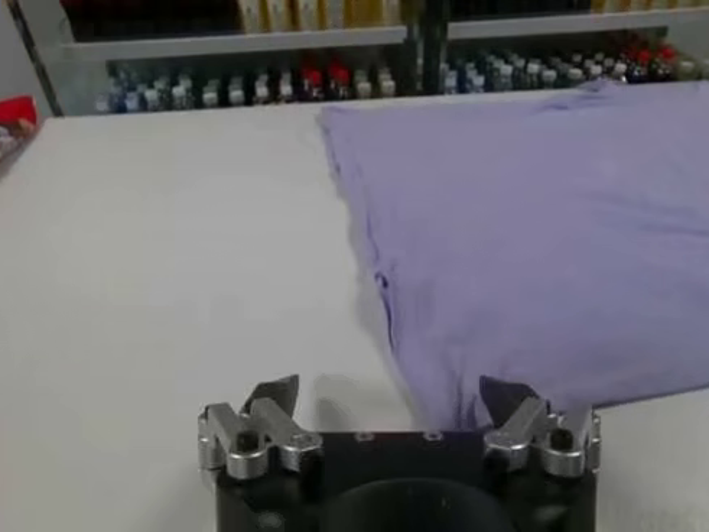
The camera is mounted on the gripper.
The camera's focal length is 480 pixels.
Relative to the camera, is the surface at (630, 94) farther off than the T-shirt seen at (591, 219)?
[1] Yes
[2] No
1

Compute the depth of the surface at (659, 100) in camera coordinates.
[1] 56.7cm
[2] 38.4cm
1

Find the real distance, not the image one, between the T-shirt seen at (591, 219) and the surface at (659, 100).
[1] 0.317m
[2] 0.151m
1

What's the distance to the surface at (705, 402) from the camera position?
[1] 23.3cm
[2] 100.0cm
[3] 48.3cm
1

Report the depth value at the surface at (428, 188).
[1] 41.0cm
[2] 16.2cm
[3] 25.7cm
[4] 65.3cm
1

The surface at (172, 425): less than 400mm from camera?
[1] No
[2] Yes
2

